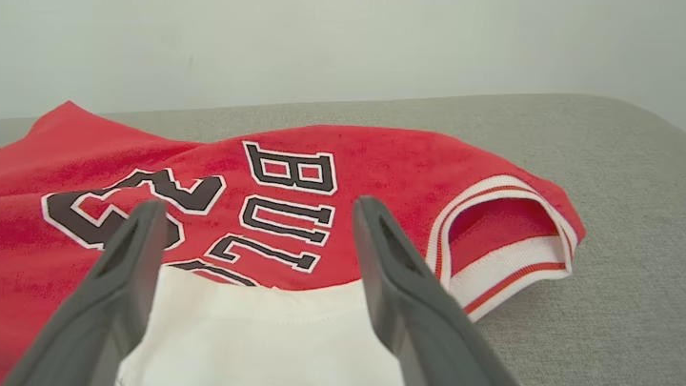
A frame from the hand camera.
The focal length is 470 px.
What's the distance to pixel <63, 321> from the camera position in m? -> 0.073 m
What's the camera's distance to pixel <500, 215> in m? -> 0.246 m
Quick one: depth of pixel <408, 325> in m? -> 0.081 m
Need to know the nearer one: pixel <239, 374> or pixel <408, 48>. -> pixel <239, 374>
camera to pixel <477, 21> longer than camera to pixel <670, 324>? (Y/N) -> Y
